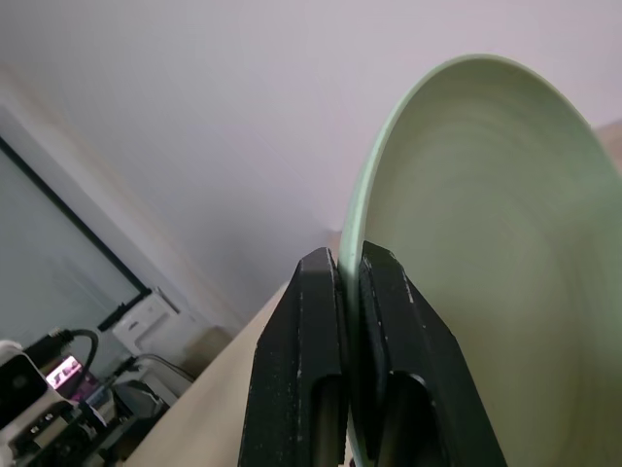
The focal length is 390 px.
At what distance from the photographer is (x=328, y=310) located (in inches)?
2.66

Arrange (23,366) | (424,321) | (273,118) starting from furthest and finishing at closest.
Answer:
(273,118) → (23,366) → (424,321)

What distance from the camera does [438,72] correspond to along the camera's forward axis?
122mm

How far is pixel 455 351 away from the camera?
0.207ft

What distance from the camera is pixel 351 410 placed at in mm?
72

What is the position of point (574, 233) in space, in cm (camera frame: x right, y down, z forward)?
(12.6, -0.1, 17.9)

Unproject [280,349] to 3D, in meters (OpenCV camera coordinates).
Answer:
(-0.004, 0.019, 0.064)

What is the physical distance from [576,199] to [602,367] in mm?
75

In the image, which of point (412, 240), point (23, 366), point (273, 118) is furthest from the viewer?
point (273, 118)

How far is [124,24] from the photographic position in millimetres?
886

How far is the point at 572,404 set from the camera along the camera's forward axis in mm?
158

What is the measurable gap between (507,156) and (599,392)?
0.350 feet

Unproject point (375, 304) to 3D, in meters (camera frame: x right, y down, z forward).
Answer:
(0.012, 0.013, 0.069)

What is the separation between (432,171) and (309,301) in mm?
91

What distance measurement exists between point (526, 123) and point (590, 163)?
0.130 ft

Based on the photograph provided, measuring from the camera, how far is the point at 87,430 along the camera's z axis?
265 mm

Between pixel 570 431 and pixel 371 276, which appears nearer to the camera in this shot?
pixel 371 276

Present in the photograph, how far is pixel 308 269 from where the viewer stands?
0.077 meters

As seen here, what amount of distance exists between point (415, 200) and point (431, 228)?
13 millimetres

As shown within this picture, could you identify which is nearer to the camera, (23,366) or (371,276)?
(371,276)

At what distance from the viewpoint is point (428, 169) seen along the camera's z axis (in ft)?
0.453

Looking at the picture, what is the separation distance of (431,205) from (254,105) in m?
0.761
